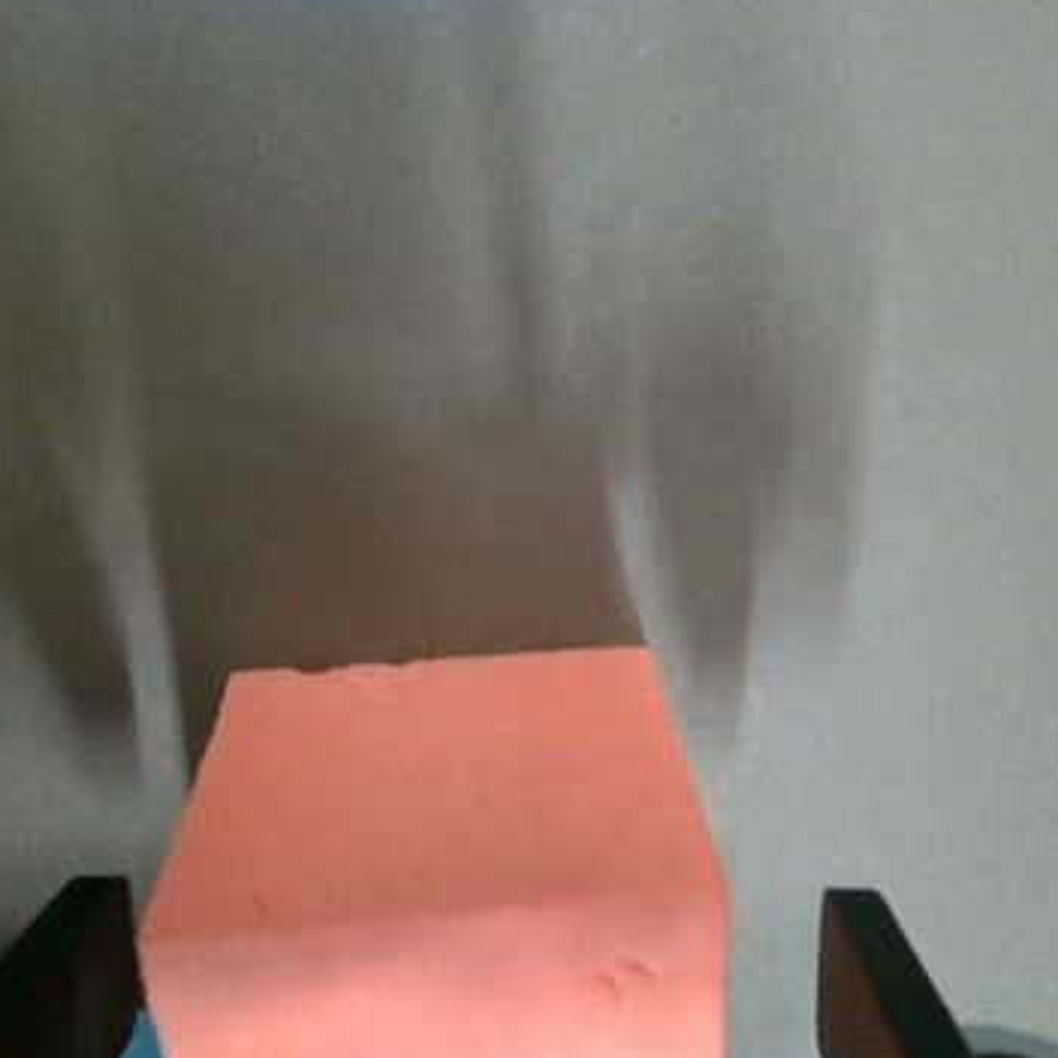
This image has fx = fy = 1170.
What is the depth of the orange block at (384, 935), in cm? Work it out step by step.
True size ≈ 5.8 cm
Endpoints: (139, 938), (724, 932)
Apparent size = √((724 - 139)² + (938 - 932)²) = 585 px
Depth = focal length × true size / apparent size = 1170 × 5.8 / 585 = 11.6 cm
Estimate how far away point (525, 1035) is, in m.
0.120
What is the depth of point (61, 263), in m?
0.149
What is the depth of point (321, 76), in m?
0.144
